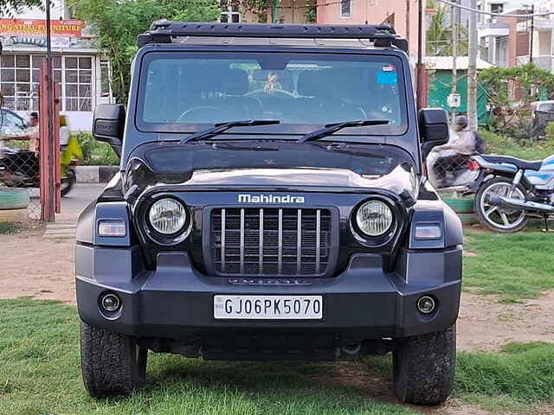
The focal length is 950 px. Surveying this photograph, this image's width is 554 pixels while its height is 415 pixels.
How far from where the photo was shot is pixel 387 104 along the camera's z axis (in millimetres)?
5520

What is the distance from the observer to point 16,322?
6551 mm

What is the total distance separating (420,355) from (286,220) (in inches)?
38.1

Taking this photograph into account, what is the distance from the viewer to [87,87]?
3303 cm

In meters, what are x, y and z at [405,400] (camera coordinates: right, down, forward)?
(0.65, 0.98, 4.82)

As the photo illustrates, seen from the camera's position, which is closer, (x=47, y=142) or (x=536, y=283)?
(x=536, y=283)

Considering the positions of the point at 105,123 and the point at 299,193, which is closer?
the point at 299,193

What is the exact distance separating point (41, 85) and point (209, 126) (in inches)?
287

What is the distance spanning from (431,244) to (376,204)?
0.31 m

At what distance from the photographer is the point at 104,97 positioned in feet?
105

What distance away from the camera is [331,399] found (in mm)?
4766

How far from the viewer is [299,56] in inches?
219

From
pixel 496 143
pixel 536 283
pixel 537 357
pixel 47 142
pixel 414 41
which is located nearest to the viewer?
pixel 537 357

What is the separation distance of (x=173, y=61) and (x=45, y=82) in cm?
692

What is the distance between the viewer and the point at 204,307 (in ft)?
13.9

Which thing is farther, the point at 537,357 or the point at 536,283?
the point at 536,283

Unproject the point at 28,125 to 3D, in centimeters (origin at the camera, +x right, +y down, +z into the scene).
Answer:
(-452, -149, 1733)

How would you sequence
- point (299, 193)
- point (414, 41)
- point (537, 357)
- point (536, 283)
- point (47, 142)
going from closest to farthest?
point (299, 193) → point (537, 357) → point (536, 283) → point (47, 142) → point (414, 41)

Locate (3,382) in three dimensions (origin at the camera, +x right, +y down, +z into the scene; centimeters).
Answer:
(-145, 93, 505)

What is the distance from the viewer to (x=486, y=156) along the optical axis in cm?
1191

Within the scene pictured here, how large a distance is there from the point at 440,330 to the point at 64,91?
98.7 feet

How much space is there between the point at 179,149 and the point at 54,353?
160 centimetres

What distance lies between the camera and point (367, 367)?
18.5 feet
